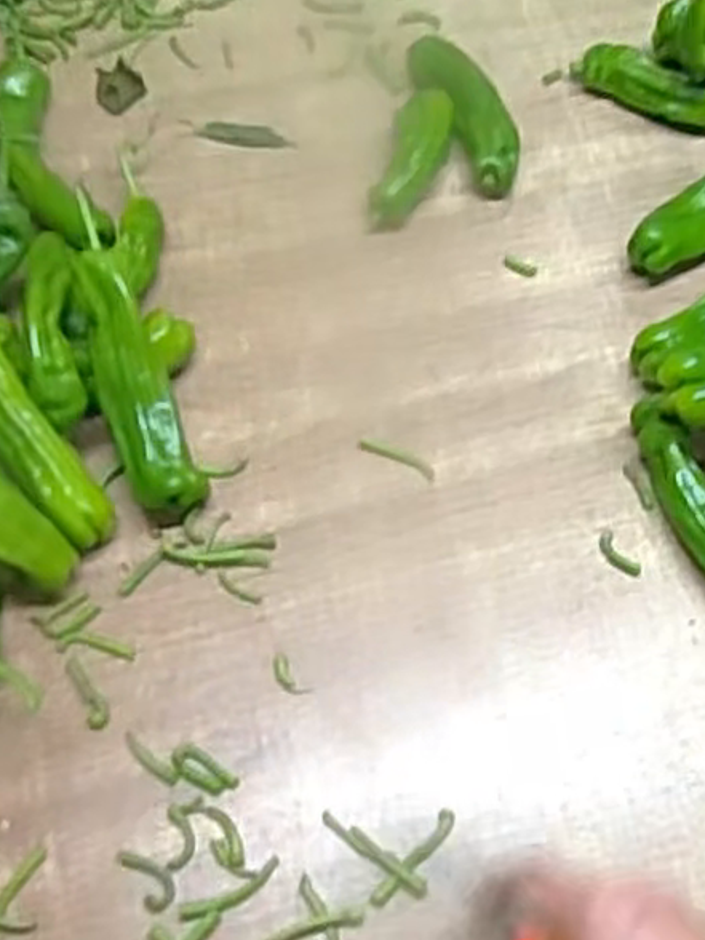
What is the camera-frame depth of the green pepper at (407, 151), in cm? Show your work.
Edge pixels: (437, 89), (390, 229)
Actual size parallel to the image plane ~ 9.7 cm
Apparent size = sqrt((437 - 390)**2 + (229 - 89)**2) = 148 px
Focal length ~ 1110 px
Distance from the camera = focal length * actual size / apparent size = 1110 * 9.7 / 148 = 72.8 cm
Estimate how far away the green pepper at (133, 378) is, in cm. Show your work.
Edge pixels: (86, 197), (140, 508)
Actual size parallel to the image plane ~ 17.3 cm
Apparent size = sqrt((140 - 86)**2 + (508 - 197)**2) = 316 px
Distance from the camera = focal length * actual size / apparent size = 1110 * 17.3 / 316 = 60.8 cm
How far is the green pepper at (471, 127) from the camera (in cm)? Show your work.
Edge pixels: (422, 36), (514, 184)
Actual size parallel to the image plane ~ 11.7 cm
Apparent size = sqrt((514 - 422)**2 + (184 - 36)**2) = 174 px
Distance from the camera = focal length * actual size / apparent size = 1110 * 11.7 / 174 = 74.6 cm
